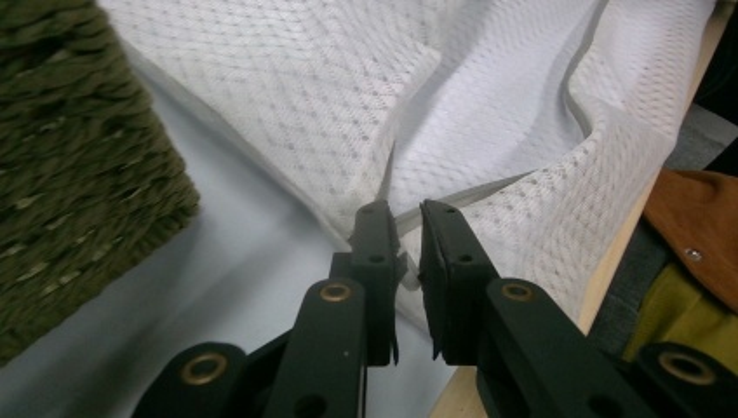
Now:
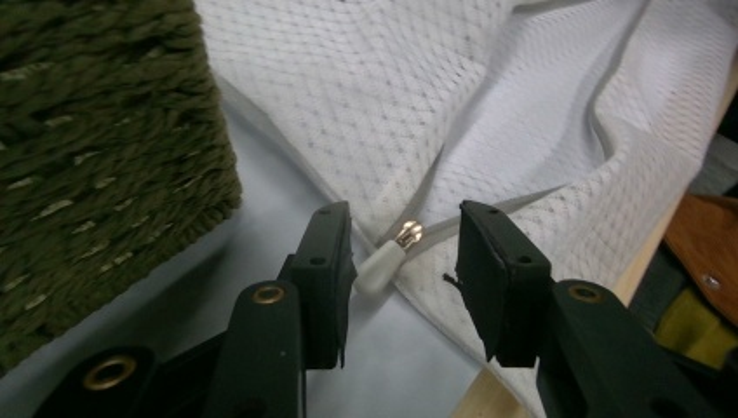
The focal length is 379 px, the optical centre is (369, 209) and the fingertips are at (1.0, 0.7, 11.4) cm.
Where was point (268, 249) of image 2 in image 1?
[232, 256]
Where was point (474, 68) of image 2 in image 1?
[429, 53]
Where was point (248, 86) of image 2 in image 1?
[198, 84]
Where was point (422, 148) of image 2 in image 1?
[385, 134]
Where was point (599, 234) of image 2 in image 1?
[578, 216]
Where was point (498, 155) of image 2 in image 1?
[469, 142]
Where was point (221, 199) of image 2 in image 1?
[174, 208]
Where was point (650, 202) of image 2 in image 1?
[627, 181]
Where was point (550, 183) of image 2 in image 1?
[525, 168]
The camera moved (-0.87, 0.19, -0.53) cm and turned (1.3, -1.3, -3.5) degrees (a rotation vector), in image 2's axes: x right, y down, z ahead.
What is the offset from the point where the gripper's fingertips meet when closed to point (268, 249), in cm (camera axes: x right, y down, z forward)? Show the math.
Match in image 1: (232, 256)
Lens distortion: small
Without the rotation = (232, 256) rotated by (-1.3, 1.3, 3.5) degrees = (238, 256)
Disparity in x = 238 - 268 = -30 px
Pixels from centre = 238 - 369 = -131 px
Depth = (focal length · move right - pixels from centre · move ahead) / disparity = (379 · (-0.87) - (-131) · (-0.53)) / (-30) = (-329.73 - 69.43) / (-30) = -399.16 / (-30) = 13.3 cm
Right of the camera = (x - centre x) · depth / focal length = (268 - 369) · 13.3 / 379 = -3.5 cm
Down from the camera = (y - centre y) · depth / focal length = (249 - 209) · 13.3 / 379 = 1.4 cm
Offset = (right, down, depth) - fingertips = (-3.5, 1.4, 13.3) - (1.0, 0.7, 11.4) = (-4.5, 0.7, 1.9) cm
Between the fingers? no
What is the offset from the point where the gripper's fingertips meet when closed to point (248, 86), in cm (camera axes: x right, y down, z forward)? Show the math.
Match in image 1: (198, 84)
Lens distortion: small
Without the rotation = (198, 84) rotated by (-1.3, 1.3, 3.5) degrees = (217, 85)
Disparity in x = 217 - 248 = -31 px
Pixels from centre = 217 - 369 = -152 px
Depth = (focal length · move right - pixels from centre · move ahead) / disparity = (379 · (-0.87) - (-152) · (-0.53)) / (-31) = (-329.73 - 80.56) / (-31) = -410.29 / (-31) = 13.2 cm
Right of the camera = (x - centre x) · depth / focal length = (248 - 369) · 13.2 / 379 = -4.2 cm
Down from the camera = (y - centre y) · depth / focal length = (86 - 209) · 13.2 / 379 = -4.3 cm
Offset = (right, down, depth) - fingertips = (-4.2, -4.3, 13.2) - (1.0, 0.7, 11.4) = (-5.2, -5.0, 1.8) cm
Between the fingers? no
